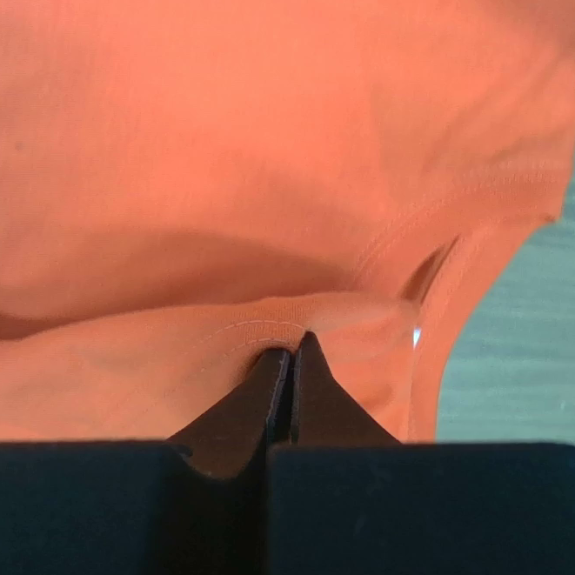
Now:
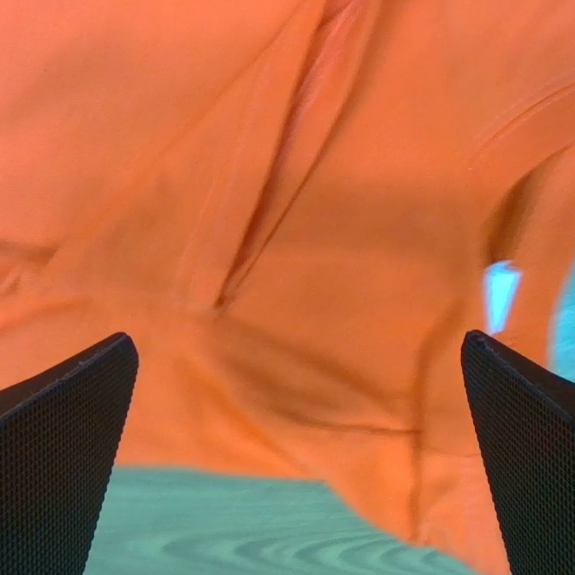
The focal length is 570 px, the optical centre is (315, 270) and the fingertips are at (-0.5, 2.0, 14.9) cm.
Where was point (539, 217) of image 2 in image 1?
[441, 288]
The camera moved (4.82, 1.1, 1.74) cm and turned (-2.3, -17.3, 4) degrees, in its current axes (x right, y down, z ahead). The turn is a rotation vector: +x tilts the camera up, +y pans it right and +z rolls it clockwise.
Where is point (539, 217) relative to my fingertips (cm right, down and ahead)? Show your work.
In image 1: (441, 288)
Lens distortion: small
Without the rotation = (441, 288) rotated by (2.3, 17.3, -4) degrees = (641, 249)
Shift in x = 641 - 539 = 102 px
Pixels from centre = 641 - 315 = 326 px
Depth = (focal length * move right - pixels from centre * move ahead) / shift = (570 * 4.82 - 326 * 1.74) / 102 = (2747.4 - 567.24) / 102 = 2180.16 / 102 = 21.4 cm
Right of the camera = (x - centre x) * depth / focal length = (539 - 315) * 21.4 / 570 = 8.4 cm
Down from the camera = (y - centre y) * depth / focal length = (217 - 270) * 21.4 / 570 = -2.0 cm
From the fingertips = (right, down, depth) - fingertips = (8.4, -2.0, 21.4) - (-0.5, 2.0, 14.9) = (8.9, -4.0, 6.5) cm
Between the fingers? no
